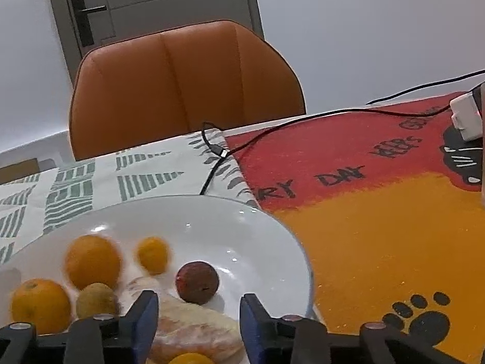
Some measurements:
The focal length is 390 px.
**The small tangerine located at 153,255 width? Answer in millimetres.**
22 mm.

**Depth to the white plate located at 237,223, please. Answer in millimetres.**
247 mm.

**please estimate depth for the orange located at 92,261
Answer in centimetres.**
23.0 cm.

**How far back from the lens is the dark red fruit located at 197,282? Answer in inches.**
8.5 in.

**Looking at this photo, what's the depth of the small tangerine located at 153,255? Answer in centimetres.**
24.4 cm.

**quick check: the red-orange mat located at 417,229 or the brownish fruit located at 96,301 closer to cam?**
The brownish fruit.

